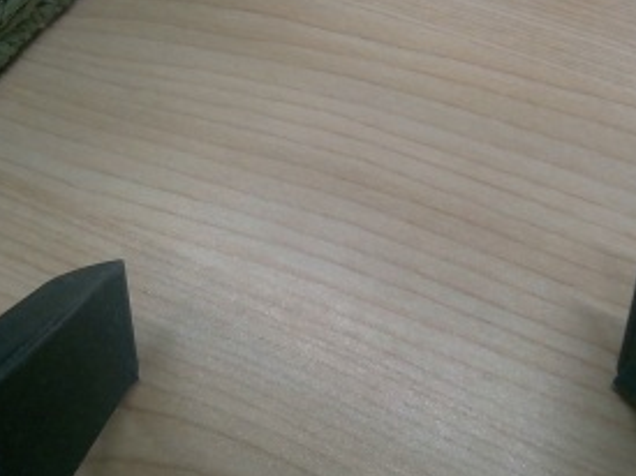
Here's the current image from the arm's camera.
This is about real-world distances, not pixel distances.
Q: Quick check: how far is pixel 452,98 from pixel 410,410?
A: 8 cm
Q: I want the depth gap: how far behind pixel 361,444 is pixel 105,72?
A: 4 cm
Q: From where the camera stands, is pixel 336,384 or pixel 183,128 closer?
A: Pixel 336,384
Q: How far does the camera sit from pixel 627,58?
A: 13 cm
Q: From this vantage point, how far off is pixel 452,98?
A: 13 cm
Q: Give the depth of pixel 410,410 relative to the camera.
A: 9 cm
